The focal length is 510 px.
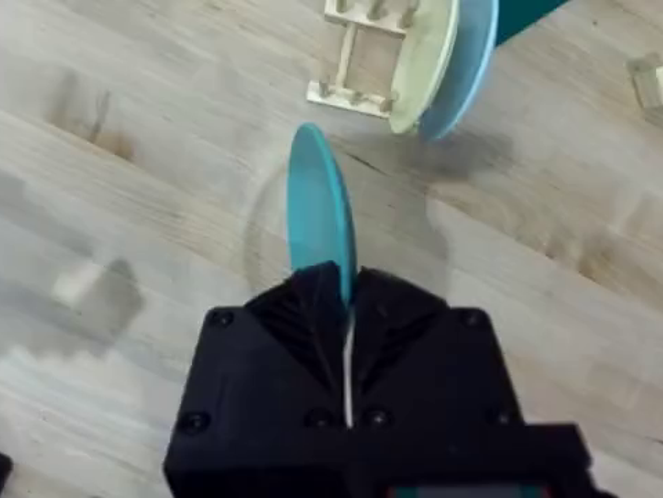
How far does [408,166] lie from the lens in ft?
1.42

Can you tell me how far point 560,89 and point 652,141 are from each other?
0.314ft

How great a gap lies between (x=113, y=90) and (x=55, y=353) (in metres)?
0.23

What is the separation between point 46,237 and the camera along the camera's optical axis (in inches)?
17.11

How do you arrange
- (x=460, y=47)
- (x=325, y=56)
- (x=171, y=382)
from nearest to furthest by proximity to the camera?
(x=460, y=47) → (x=325, y=56) → (x=171, y=382)

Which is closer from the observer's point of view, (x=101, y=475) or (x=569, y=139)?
(x=569, y=139)

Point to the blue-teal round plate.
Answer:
[318, 208]

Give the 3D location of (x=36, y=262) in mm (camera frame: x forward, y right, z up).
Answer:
(437, -252, -11)

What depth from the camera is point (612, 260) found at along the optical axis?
447mm

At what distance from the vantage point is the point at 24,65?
0.41m

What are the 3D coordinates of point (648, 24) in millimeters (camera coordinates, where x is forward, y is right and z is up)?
(420, 269, 191)

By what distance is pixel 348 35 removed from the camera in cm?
40.5

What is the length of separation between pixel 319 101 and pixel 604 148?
250mm

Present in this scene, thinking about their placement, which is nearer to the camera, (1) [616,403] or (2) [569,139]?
(2) [569,139]

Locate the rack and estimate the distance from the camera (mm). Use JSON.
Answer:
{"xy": [363, 56], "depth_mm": 418}

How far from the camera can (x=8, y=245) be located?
43.5cm

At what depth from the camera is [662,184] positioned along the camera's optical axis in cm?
43.9

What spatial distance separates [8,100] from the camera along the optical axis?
16.48 inches

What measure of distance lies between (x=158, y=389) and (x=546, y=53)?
44.6 centimetres
